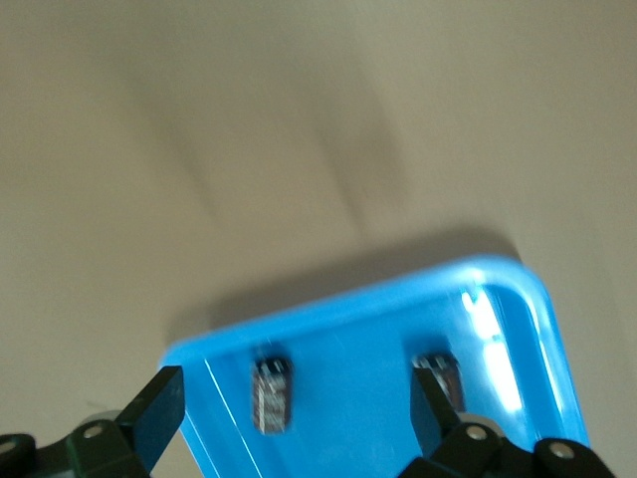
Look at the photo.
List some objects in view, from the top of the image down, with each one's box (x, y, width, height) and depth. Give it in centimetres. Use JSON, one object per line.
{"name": "blue plastic tray", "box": [162, 256, 426, 222], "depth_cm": 27.1}
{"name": "black cylindrical object", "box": [252, 358, 41, 76], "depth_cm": 26.1}

